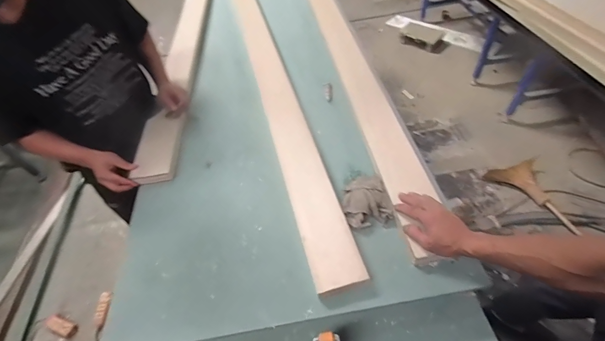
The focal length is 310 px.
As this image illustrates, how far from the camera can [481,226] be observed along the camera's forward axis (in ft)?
5.344

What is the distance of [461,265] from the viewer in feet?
2.154

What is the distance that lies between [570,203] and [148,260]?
2.062 m

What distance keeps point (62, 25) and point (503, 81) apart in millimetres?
2624

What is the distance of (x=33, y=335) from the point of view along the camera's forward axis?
4.919ft

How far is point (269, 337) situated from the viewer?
67.5 centimetres

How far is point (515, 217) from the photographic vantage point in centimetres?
165.7

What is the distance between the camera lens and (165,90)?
102.7 cm

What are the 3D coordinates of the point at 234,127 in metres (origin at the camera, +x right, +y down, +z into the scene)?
(-0.221, -0.139, 1.019)

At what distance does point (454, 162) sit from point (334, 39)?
47.18 inches

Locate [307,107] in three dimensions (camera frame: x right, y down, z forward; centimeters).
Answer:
(1.8, -21.2, 105.7)

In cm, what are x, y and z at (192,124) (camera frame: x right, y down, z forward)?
(-36.1, -15.0, 103.3)

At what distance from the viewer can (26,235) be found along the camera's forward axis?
202.0 cm

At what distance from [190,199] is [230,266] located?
0.740 feet

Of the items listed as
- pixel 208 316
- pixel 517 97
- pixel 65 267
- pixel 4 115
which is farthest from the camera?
pixel 517 97

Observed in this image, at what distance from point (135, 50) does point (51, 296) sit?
136.1 cm

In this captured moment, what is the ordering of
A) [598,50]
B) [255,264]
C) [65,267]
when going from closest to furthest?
[255,264] < [598,50] < [65,267]

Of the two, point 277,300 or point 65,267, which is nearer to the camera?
point 277,300

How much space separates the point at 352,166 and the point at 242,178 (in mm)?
305

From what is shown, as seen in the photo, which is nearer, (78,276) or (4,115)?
(4,115)

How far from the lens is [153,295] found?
68.8cm

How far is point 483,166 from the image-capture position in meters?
1.953

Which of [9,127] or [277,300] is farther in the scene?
[9,127]
